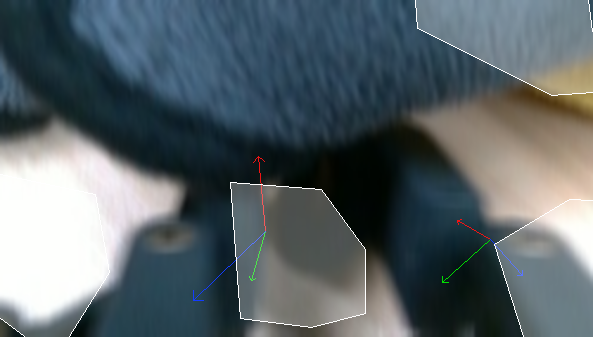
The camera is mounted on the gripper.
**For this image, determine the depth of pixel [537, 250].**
approx. 67 mm

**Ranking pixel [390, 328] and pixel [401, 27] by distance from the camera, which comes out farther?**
pixel [390, 328]

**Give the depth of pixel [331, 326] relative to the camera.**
approx. 104 mm

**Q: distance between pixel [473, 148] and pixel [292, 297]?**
approx. 55 mm

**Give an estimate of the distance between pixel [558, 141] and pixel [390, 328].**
approx. 62 mm

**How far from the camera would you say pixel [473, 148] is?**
approx. 123 mm

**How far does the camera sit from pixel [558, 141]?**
approx. 125 mm

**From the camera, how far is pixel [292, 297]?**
approx. 106 mm

